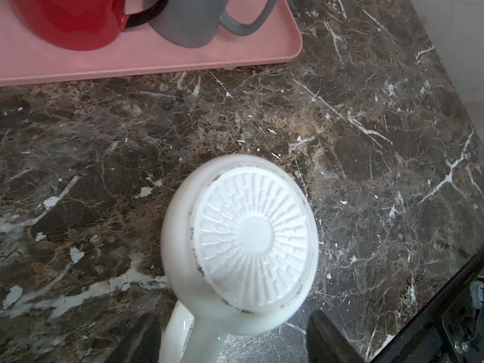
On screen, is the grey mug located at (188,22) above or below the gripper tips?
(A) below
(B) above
B
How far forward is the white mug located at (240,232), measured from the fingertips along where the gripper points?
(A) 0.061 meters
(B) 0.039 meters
B
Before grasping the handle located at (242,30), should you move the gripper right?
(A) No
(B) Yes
B
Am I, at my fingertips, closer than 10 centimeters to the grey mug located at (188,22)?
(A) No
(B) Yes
A
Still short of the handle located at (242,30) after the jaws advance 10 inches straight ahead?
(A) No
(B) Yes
A
